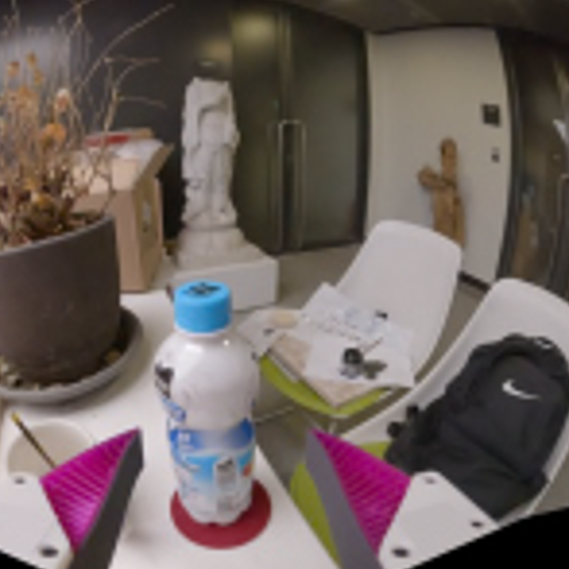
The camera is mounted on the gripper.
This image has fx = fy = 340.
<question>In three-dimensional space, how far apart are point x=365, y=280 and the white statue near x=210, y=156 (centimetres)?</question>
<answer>128.4</answer>
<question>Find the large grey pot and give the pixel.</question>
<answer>x=52, y=296</answer>
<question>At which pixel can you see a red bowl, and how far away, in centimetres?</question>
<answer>Red bowl not found.</answer>
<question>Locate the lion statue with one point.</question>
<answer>Not in the image.</answer>
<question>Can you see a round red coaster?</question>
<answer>Yes.</answer>
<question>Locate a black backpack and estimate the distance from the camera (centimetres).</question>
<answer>x=489, y=416, 52.4 cm</answer>
